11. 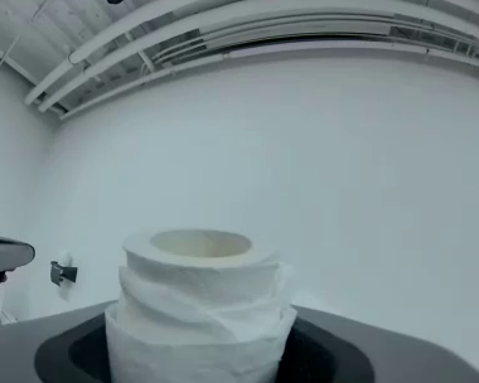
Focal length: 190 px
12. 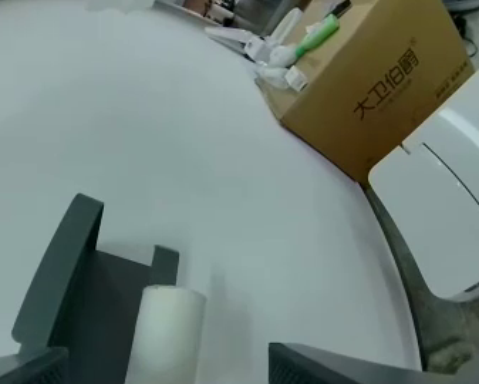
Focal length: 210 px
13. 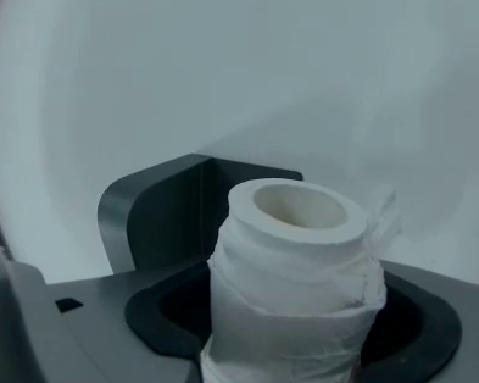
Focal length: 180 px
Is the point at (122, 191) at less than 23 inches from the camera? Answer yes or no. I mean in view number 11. No.
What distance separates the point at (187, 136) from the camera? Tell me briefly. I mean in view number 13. It's about 6.2 inches away.
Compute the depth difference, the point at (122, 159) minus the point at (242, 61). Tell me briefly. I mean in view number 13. By about 2.7 inches.
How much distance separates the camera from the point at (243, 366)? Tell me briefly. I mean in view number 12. It's about 7.8 inches away.
